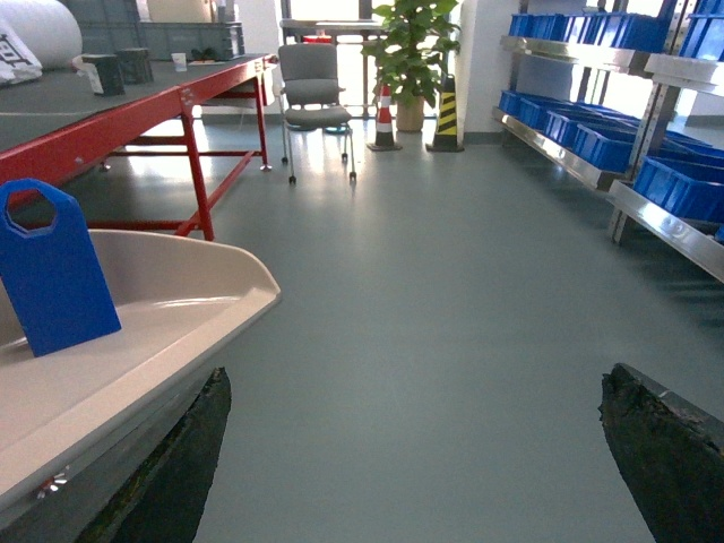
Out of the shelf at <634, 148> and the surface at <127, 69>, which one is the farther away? the shelf at <634, 148>
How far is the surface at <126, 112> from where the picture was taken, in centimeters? around 152.9 centimeters
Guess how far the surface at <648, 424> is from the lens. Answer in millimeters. around 82 millimeters
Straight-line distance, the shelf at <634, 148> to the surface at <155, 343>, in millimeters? around 2632 millimeters
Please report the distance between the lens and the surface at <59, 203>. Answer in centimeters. around 26.4 centimeters
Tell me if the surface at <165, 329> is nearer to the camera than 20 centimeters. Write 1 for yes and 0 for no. 0
